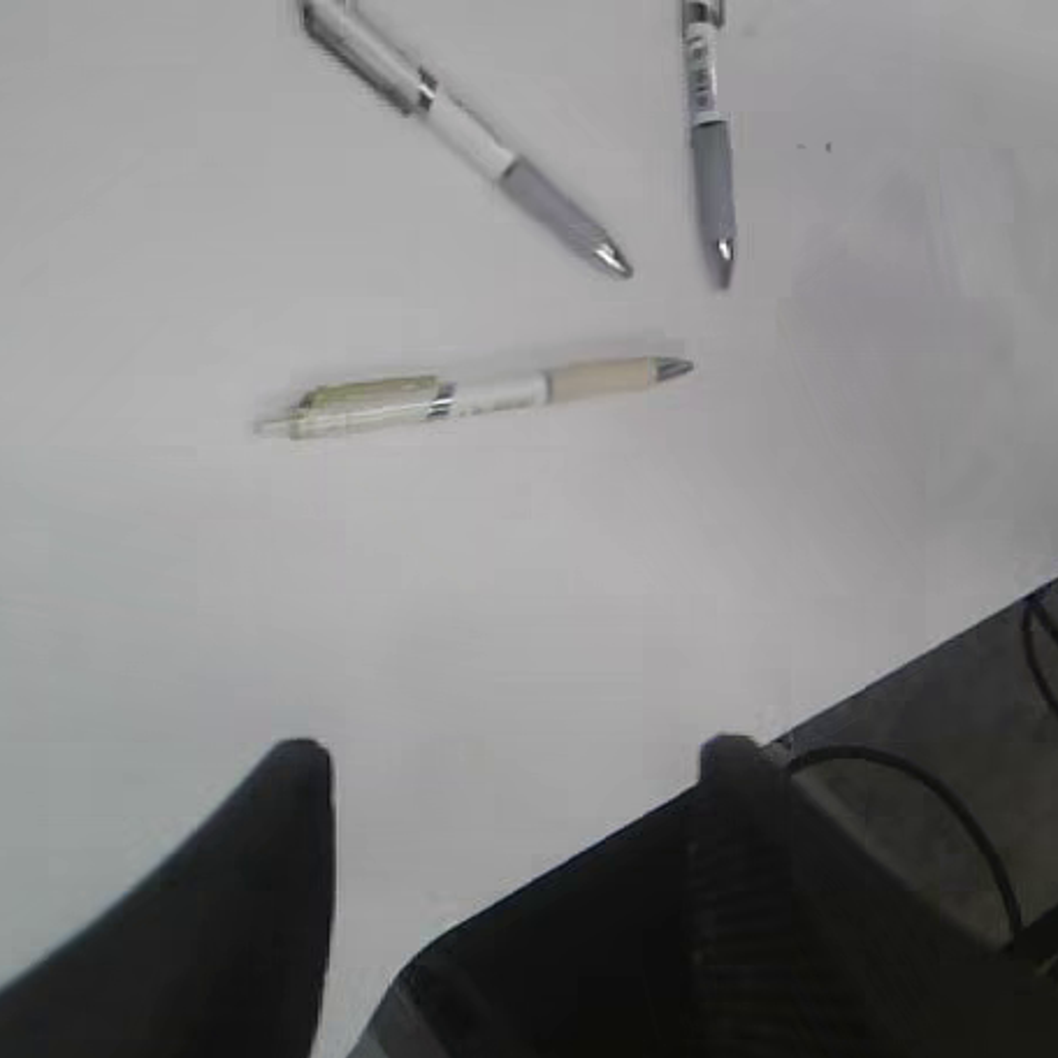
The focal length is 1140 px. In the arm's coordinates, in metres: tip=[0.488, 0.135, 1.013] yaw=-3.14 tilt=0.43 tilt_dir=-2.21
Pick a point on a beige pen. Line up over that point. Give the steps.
Beige pen: pixel (358, 407)
Going straight down, the gripper lands at: (293, 598)
Error right in the picture ≈ 0.019 m
Error up in the picture ≈ 0.061 m
Picture right, in the arm's axes = (cos(yaw), sin(yaw)) = (cos(-3.14), sin(-3.14)) = (-1.000, -0.002)
Picture up, in the arm's axes = (-sin(yaw), cos(yaw)) = (0.002, -1.000)
Move = error right × picture right + error up × picture up = 0.019 × (-1.000, -0.002) + 0.061 × (0.002, -1.000) = (-0.019, -0.061) m
Target = tip + move = (0.488, 0.135) + (-0.019, -0.061) = (0.469, 0.074) m
Distance to move = √((-0.019)² + (-0.061)²) = 0.064 m
Lined up before the move (within 0.02 m)? 0.064 ≥ 0.02, so no
